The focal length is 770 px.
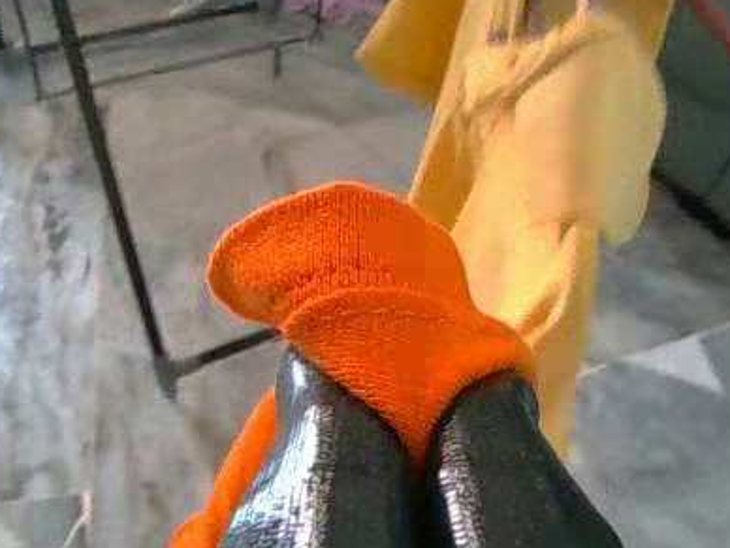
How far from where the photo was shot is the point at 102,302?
1.04 metres

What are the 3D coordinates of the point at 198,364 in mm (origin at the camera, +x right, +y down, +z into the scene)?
(-214, 117, 978)

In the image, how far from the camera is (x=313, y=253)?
8.5 cm

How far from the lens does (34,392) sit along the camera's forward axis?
0.94 metres

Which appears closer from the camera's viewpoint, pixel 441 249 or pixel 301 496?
pixel 301 496

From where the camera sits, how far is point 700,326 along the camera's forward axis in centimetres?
117.0

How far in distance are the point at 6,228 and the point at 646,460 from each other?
949 millimetres

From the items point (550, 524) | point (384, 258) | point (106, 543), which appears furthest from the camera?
point (106, 543)

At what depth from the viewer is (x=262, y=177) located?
1259 mm

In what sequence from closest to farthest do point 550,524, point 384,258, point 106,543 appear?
point 550,524, point 384,258, point 106,543

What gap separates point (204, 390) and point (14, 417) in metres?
0.23

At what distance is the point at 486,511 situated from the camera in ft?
0.20

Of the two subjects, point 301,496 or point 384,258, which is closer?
point 301,496

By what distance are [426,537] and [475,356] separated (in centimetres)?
1.8

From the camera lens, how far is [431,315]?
7.7 cm

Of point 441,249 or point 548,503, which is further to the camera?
point 441,249

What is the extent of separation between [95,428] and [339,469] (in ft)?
3.06

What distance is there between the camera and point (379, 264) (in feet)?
0.28

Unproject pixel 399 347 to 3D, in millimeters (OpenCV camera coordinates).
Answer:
(3, 7, 74)

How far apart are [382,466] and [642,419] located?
1057 millimetres

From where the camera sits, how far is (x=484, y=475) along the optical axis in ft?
0.21

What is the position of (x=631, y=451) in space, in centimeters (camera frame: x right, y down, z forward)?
(34.8, 23.2, 100.1)
